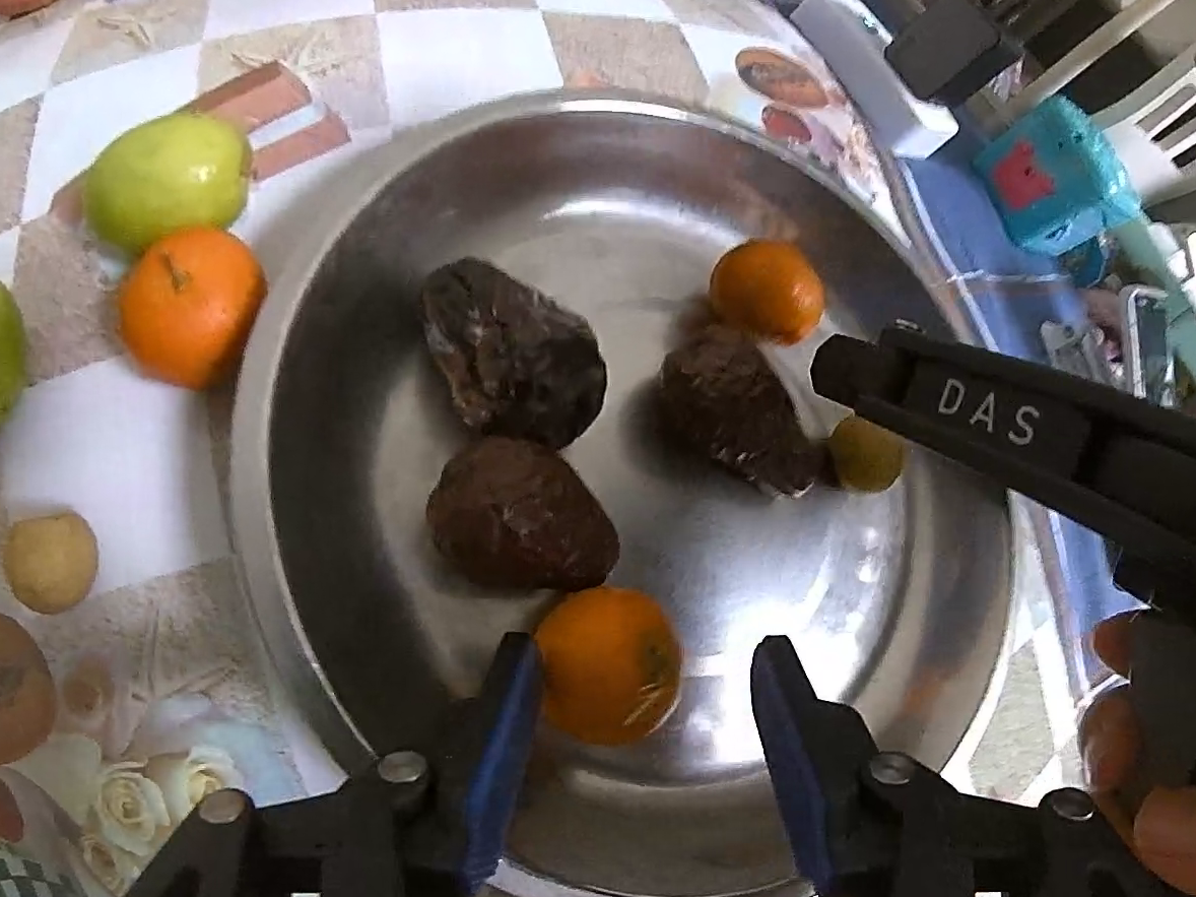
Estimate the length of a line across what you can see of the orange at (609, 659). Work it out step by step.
Actual size ≈ 3.6 cm
Endpoints: (600, 586), (620, 745)
Size in pixels = √((620 − 600)² + (745 − 586)²) = 160 px
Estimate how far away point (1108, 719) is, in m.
0.093
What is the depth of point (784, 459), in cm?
17.3
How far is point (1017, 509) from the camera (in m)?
0.199
